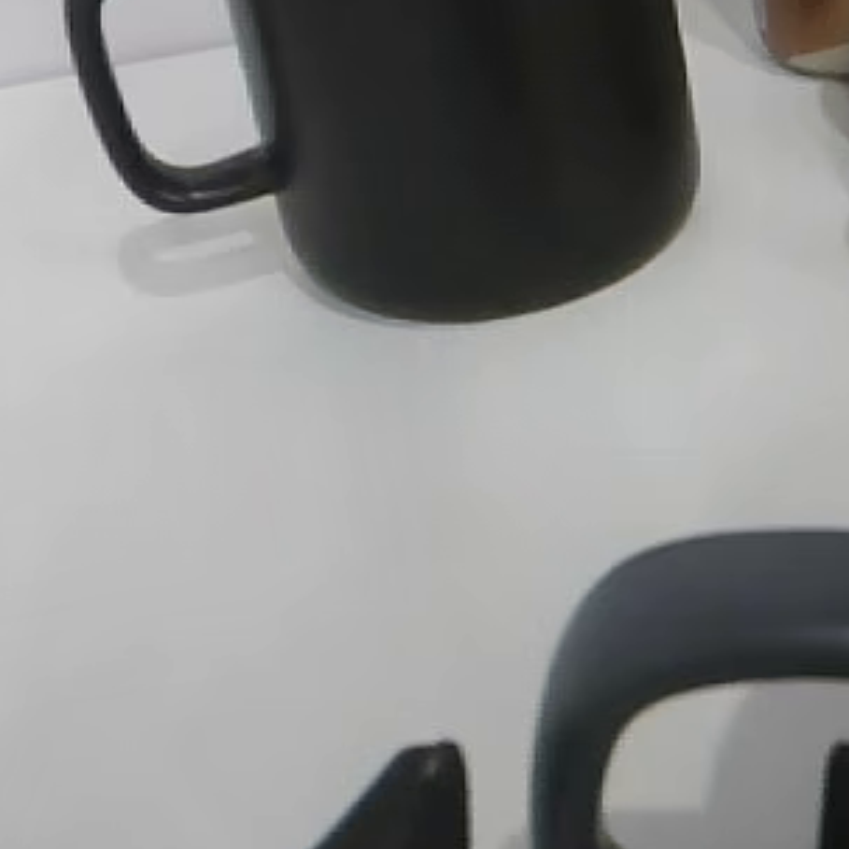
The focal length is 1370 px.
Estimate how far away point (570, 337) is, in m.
0.261
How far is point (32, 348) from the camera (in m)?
0.283
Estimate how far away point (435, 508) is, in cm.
22.5
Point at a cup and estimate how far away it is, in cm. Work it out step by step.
Location: (452, 15)
Opposite edges: (82, 84), (685, 84)
Apparent span = 685 - 82 = 603 px
Actual span: about 11.4 cm
Distance = focal length * actual span / apparent span = 1370 * 11.4 / 603 = 25.9 cm
